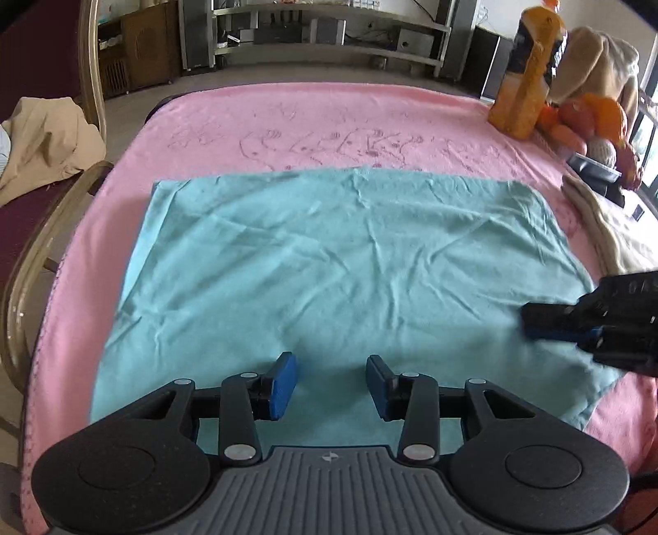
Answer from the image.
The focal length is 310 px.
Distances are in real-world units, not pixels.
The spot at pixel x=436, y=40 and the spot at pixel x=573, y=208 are 2150 millimetres apart.
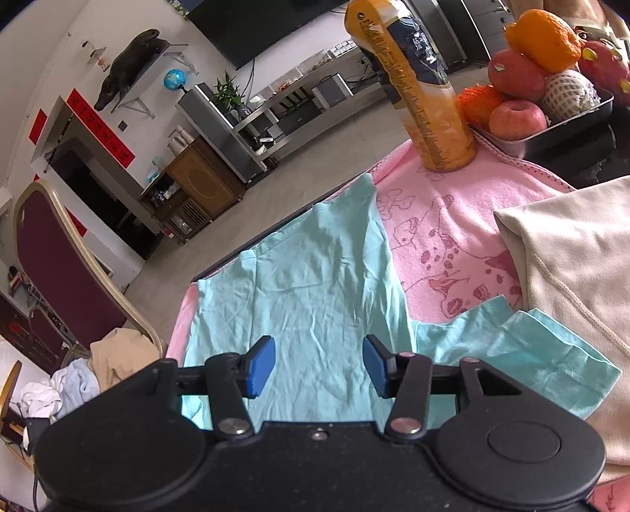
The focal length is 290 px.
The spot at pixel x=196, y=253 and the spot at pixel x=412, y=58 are 2159 millimetres apart.
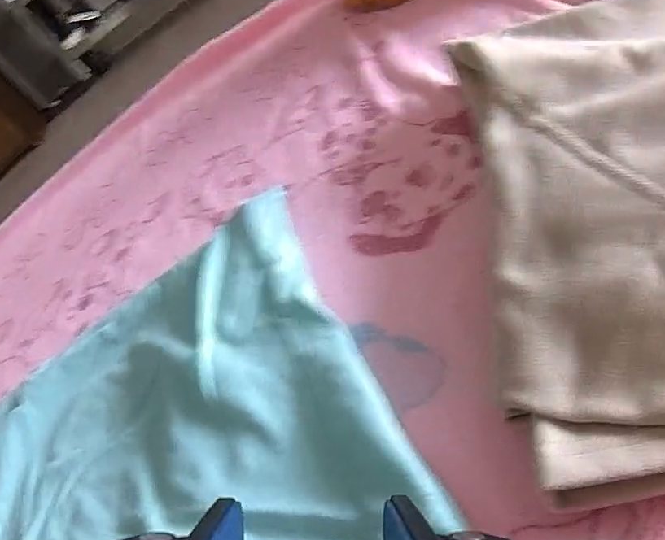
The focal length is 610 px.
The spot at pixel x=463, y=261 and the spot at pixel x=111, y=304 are 239 millimetres apart.
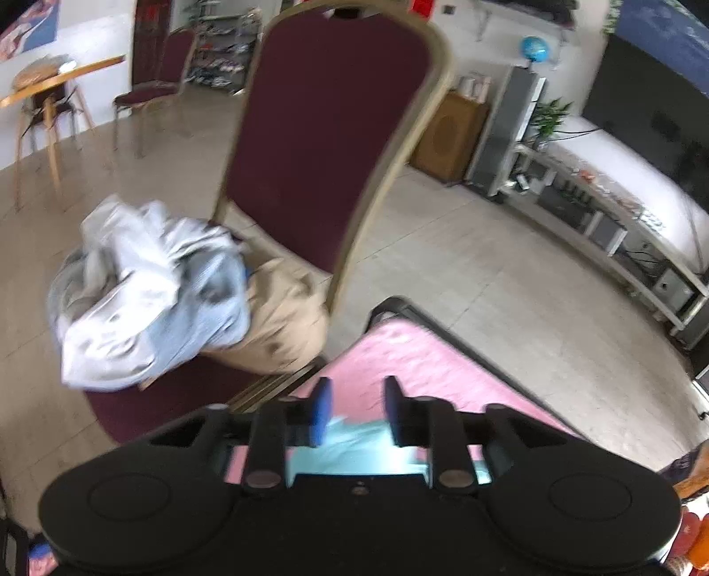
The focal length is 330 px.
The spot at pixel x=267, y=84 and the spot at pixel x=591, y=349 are 1577 millimetres apart.
